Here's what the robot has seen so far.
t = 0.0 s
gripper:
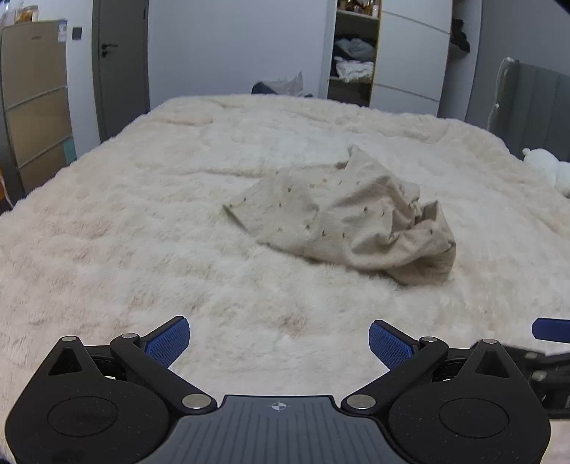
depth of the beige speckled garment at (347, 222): 37.1 centimetres.
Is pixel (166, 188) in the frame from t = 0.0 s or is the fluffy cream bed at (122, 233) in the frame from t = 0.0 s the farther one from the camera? Pixel (166, 188) in the frame from t = 0.0 s.
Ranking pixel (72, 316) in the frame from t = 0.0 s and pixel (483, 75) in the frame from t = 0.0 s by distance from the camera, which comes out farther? Pixel (483, 75) in the frame from t = 0.0 s.
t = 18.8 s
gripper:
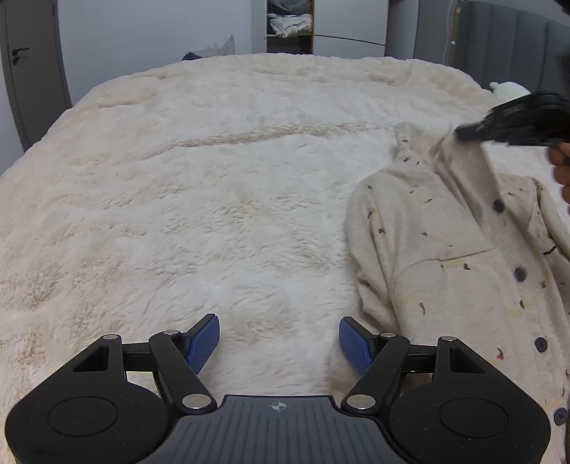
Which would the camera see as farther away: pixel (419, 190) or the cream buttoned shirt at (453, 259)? Pixel (419, 190).
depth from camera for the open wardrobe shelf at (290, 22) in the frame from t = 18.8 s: 148.0 centimetres.
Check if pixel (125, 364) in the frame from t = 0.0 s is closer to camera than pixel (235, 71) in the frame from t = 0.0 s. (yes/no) Yes.
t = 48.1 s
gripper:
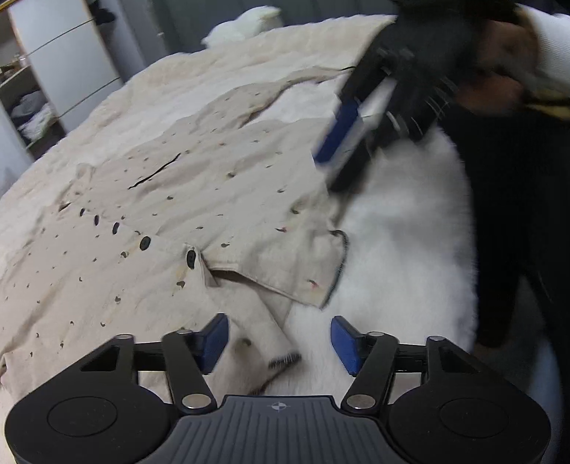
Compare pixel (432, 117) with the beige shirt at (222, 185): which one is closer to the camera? Pixel (432, 117).
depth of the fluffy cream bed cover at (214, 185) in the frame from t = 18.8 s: 28.7 centimetres.
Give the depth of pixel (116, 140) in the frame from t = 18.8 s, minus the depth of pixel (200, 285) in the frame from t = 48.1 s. 18.3 centimetres.
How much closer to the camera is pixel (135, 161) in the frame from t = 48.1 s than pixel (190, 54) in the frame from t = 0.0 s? 154.9 centimetres.
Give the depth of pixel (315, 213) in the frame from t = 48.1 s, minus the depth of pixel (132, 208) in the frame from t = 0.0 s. -19.5 centimetres.
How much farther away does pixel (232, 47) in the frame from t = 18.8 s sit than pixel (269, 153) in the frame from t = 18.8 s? 135.2 centimetres.
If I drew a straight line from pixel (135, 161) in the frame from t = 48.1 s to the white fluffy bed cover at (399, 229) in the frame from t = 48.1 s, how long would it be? 46.4 centimetres.
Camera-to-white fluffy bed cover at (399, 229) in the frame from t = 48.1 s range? 20.2 centimetres.
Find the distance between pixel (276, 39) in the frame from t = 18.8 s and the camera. 156.2 centimetres.
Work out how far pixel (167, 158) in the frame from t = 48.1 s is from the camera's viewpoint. 42.6 centimetres.
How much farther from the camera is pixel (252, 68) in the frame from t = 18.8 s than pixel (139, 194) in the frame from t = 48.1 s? 54.2 centimetres.
